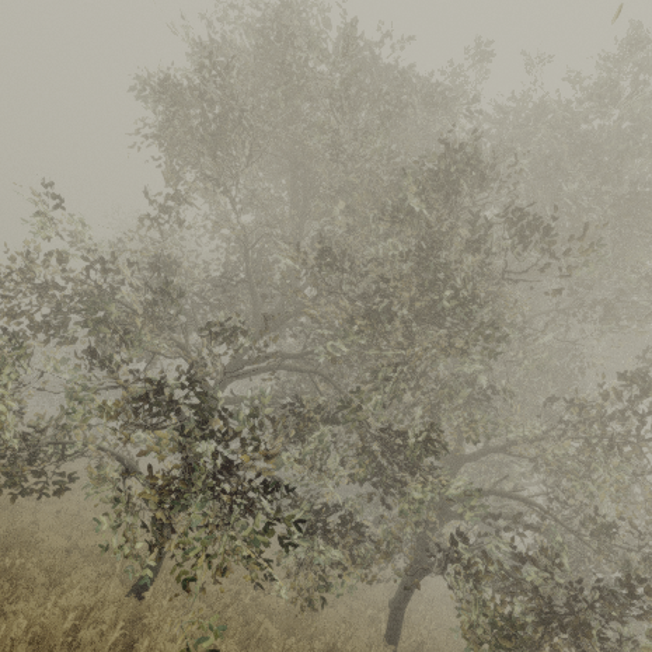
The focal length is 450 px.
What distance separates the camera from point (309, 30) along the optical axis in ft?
28.6

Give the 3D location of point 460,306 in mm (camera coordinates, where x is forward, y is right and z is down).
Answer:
(7761, 2401, -362)

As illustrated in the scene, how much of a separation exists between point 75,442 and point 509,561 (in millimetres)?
17204

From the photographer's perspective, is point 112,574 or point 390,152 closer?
point 390,152

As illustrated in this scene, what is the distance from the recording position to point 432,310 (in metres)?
8.01

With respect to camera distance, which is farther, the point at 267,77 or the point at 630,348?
the point at 630,348

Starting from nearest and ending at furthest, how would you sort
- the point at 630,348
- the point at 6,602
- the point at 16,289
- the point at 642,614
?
the point at 642,614 → the point at 6,602 → the point at 16,289 → the point at 630,348

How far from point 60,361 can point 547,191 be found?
1264 centimetres

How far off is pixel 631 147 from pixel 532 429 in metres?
6.90

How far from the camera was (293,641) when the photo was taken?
9252 mm

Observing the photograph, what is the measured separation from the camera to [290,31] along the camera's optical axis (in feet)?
33.4

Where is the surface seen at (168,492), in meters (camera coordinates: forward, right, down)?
(6.43, -2.15, 2.31)

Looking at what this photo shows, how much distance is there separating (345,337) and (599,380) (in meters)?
15.7

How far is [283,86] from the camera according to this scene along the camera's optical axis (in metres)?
9.95

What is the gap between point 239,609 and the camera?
36.1 feet

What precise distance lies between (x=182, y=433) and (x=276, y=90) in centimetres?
717

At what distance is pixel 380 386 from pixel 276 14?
27.9ft

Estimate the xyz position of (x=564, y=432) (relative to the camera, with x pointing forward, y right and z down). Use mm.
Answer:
(9652, 5326, 2348)

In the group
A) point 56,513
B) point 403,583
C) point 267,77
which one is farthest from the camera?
point 56,513

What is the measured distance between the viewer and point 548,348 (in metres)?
14.8

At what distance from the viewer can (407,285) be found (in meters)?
7.99

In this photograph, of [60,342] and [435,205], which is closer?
[435,205]

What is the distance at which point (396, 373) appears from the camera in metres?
7.53
